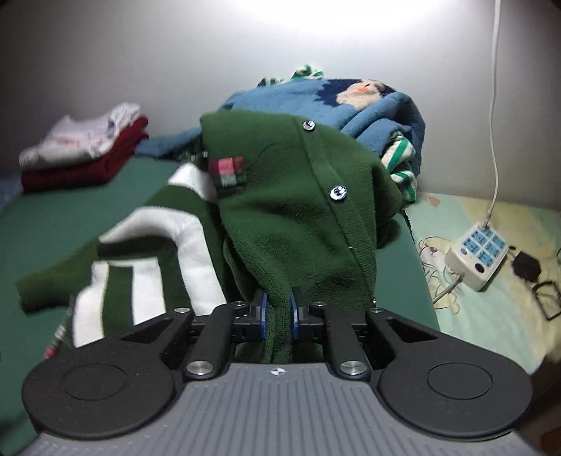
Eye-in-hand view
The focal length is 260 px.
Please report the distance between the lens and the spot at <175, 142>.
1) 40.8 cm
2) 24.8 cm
1) 40.8 cm
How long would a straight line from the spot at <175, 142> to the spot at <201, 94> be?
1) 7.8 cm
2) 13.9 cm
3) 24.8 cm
2) 13.9 cm
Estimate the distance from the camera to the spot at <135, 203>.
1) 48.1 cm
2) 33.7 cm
2) 33.7 cm
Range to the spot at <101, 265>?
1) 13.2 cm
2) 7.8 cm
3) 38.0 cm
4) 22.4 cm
4) 22.4 cm
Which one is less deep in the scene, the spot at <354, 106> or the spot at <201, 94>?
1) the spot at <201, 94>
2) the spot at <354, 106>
2) the spot at <354, 106>
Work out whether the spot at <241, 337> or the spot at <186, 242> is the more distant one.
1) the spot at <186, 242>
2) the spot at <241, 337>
1) the spot at <186, 242>
